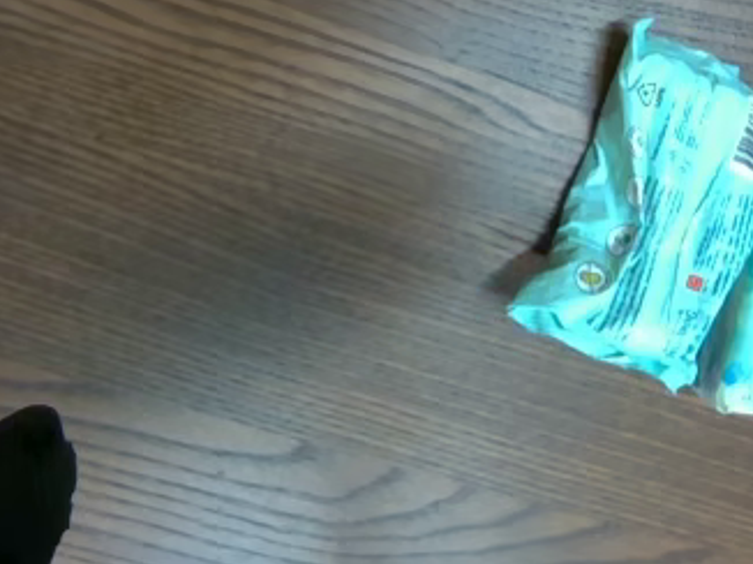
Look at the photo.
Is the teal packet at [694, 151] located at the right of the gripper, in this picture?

Yes

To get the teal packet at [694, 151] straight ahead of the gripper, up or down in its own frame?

Down

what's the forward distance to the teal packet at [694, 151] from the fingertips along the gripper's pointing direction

180 mm

